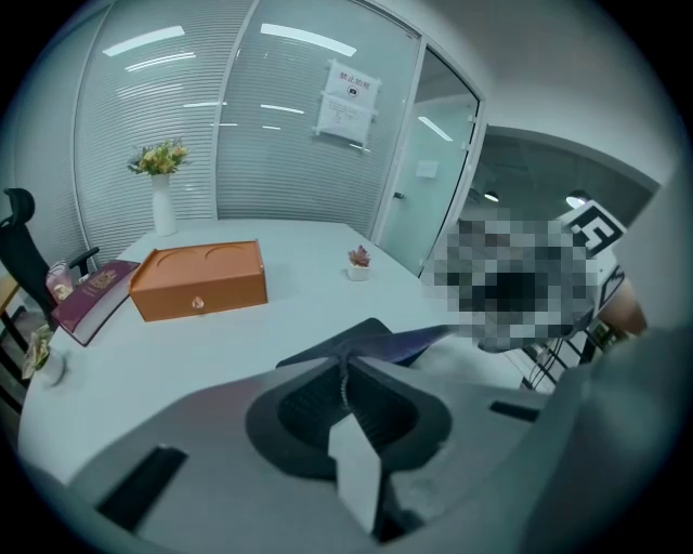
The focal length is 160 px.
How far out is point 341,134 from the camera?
2.569 feet

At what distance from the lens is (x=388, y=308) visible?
35.9cm

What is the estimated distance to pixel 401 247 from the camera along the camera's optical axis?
2.192 metres

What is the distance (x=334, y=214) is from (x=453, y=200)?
1349 millimetres

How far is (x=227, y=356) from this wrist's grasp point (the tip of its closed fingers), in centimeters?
20.2

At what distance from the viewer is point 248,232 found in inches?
22.77

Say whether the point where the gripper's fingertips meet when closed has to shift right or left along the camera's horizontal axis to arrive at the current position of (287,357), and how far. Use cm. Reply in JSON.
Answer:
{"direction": "left", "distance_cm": 9.0}

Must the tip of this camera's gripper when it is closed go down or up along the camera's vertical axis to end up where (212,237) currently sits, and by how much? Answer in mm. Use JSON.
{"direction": "up", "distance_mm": 197}

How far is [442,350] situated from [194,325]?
452 millimetres

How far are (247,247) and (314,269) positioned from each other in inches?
7.08

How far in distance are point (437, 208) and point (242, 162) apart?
1883mm

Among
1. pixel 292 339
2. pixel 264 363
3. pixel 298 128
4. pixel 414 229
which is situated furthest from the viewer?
pixel 414 229

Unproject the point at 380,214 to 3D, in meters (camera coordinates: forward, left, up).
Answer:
(1.211, -0.286, 0.489)

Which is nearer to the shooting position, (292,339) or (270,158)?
(292,339)

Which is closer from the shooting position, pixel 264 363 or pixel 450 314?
pixel 264 363

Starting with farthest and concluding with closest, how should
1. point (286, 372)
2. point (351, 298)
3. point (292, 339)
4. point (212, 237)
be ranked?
1. point (212, 237)
2. point (351, 298)
3. point (292, 339)
4. point (286, 372)

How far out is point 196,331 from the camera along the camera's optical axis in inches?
8.08

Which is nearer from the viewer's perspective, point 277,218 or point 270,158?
point 270,158

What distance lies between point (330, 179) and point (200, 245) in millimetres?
878

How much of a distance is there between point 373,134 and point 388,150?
16.1 centimetres

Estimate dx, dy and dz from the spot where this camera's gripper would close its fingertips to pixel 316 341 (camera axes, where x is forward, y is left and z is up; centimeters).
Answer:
(14.3, 5.2, -5.1)

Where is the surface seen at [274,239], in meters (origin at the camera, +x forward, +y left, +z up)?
(0.559, 0.252, 0.137)

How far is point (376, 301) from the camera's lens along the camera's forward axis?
1.230 feet

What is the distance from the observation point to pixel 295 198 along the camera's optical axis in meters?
0.917

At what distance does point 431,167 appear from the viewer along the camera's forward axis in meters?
1.593

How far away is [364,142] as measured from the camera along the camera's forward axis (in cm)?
85.3

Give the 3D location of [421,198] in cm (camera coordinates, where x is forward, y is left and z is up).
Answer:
(179.8, -96.4, 97.8)
